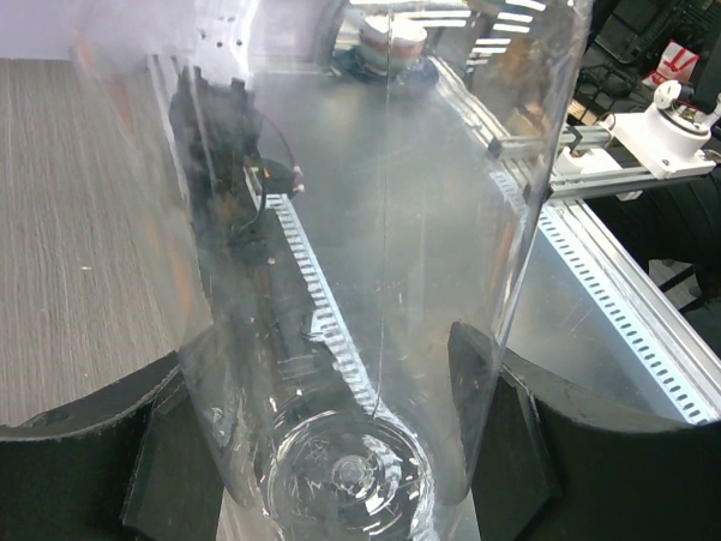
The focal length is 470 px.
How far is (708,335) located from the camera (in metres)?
0.666

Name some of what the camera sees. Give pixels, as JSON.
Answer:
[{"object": "clear bottle", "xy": [368, 282]}]

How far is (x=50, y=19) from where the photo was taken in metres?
0.599

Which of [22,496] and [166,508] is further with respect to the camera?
[166,508]

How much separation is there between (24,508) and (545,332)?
56.0 cm

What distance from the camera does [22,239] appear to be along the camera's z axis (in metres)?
0.445

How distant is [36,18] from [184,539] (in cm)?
73.0

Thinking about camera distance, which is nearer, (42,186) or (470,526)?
(470,526)

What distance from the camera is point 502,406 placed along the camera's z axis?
0.313 feet

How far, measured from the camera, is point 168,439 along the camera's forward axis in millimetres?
85

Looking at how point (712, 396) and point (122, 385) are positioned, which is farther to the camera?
point (712, 396)

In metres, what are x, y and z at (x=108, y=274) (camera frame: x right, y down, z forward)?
(-0.242, 0.003, 0.447)

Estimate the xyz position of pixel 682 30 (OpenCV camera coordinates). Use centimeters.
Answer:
(195.2, -145.7, 284.7)

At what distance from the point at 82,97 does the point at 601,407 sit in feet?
2.258

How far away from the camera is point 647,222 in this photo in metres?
1.036

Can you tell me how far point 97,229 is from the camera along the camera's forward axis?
0.474m

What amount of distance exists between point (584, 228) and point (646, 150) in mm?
234

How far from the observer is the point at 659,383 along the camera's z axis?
1.807 feet
